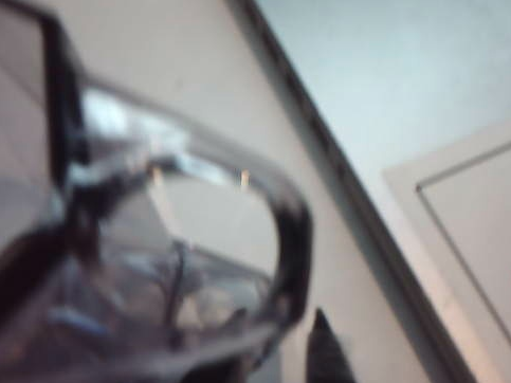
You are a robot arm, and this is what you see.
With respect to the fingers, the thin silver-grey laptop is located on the right.
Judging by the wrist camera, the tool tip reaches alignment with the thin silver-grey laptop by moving up.
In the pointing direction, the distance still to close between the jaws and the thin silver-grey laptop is 11.7 centimeters.
